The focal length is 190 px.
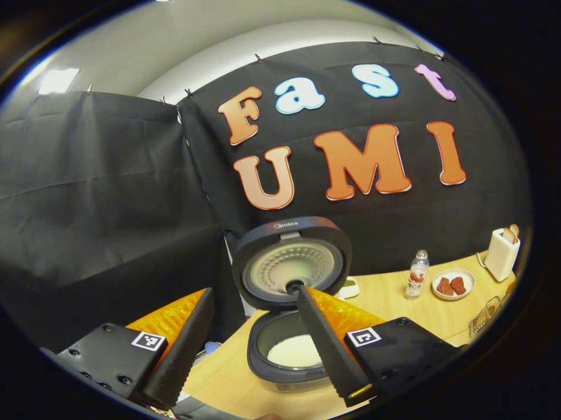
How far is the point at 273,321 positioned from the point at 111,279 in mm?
568

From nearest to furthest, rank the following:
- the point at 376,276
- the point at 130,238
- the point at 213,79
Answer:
the point at 130,238 → the point at 376,276 → the point at 213,79

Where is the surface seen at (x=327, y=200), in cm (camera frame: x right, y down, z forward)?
(19.4, -4.4, 74.9)

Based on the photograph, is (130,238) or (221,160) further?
(221,160)

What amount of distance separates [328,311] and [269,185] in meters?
0.790

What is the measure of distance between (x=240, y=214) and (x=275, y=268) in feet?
2.404

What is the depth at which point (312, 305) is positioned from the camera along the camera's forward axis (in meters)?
0.111

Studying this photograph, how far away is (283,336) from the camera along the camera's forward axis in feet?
1.138

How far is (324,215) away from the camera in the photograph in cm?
76.7

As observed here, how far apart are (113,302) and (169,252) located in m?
0.358

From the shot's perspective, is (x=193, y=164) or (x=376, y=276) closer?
(x=376, y=276)

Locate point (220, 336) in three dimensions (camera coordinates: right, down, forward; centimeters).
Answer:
(-36.0, 98.5, 94.4)

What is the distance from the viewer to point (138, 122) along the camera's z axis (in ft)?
2.297

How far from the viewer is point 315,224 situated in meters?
0.288

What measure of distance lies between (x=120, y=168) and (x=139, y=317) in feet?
2.370

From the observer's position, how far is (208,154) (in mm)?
997

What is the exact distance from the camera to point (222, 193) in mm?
1013

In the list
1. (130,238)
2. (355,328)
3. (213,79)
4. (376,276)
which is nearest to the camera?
(355,328)

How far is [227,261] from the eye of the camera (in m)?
1.058

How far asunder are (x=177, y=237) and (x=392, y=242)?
37.02 inches

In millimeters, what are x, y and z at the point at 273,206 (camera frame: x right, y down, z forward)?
(-31, -20, 870)

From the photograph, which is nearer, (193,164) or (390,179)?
(390,179)

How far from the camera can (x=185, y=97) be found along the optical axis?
1.015 metres
